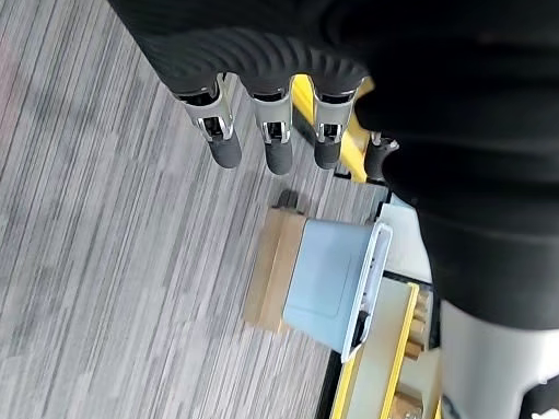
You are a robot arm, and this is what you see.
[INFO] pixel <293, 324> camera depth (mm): 1057
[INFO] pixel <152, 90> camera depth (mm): 683
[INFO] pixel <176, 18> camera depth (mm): 79
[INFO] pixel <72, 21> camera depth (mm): 545
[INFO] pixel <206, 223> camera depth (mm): 902
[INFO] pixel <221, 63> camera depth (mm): 99
